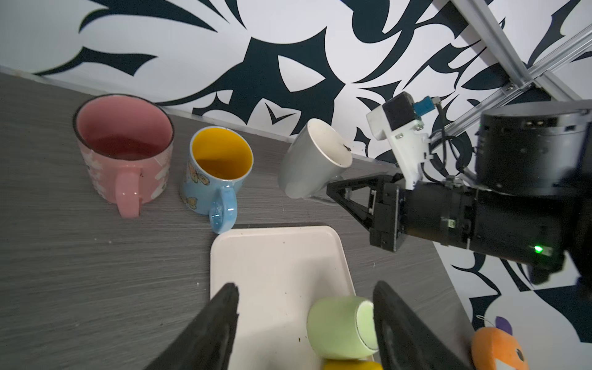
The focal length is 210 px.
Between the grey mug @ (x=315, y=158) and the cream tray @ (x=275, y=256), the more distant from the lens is the cream tray.
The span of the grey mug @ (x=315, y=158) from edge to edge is 6.7 centimeters.
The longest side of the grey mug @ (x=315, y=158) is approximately 11.3 centimeters.
